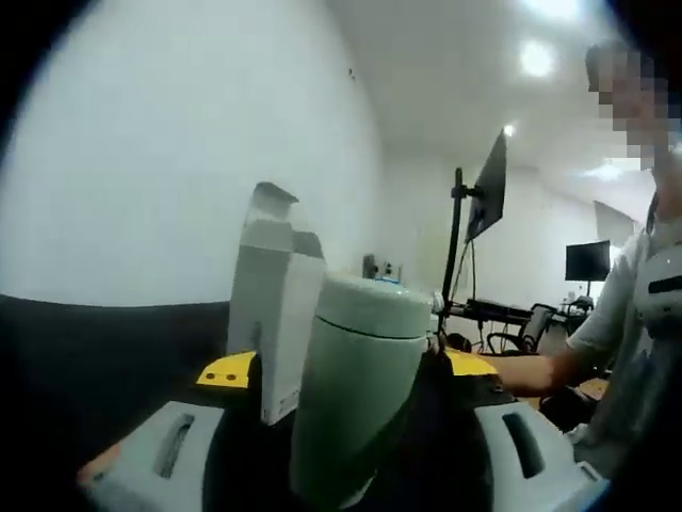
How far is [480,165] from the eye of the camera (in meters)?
2.222

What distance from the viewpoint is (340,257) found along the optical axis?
1.637 m

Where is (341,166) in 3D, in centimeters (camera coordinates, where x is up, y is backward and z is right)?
(58.1, -139.9, -2.7)

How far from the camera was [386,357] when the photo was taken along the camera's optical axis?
0.257ft

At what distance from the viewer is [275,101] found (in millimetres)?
680

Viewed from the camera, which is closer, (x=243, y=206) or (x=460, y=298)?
(x=243, y=206)

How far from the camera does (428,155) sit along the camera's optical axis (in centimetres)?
242.3

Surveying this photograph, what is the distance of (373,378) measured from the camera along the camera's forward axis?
0.256 feet

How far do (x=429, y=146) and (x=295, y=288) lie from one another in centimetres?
269.2

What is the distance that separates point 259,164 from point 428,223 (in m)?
2.127

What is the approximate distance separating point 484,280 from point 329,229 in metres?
1.845

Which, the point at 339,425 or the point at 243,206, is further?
the point at 243,206

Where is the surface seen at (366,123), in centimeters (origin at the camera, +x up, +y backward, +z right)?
(116.4, -173.3, 17.9)

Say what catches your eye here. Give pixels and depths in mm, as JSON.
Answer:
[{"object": "assembled green cup", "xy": [357, 384], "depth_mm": 78}, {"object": "white box", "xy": [275, 320], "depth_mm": 178}]

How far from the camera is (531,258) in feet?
6.408

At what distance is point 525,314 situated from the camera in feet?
1.862

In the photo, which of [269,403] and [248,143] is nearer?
[269,403]

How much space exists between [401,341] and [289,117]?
967mm
